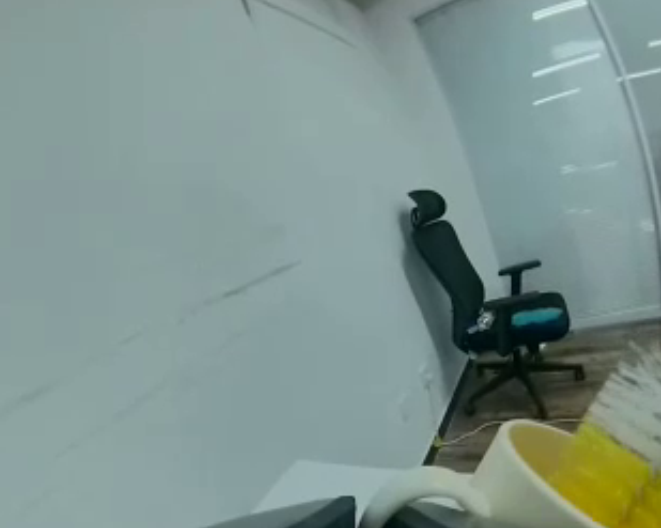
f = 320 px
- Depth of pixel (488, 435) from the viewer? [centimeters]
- 130.5 centimeters
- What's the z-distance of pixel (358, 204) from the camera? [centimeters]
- 134.8 centimeters
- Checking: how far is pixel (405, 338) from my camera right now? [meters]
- 1.362 meters
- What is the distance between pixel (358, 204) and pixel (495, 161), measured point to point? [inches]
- 50.1 inches
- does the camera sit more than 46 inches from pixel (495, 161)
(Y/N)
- Y
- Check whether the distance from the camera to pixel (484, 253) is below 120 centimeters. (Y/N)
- N
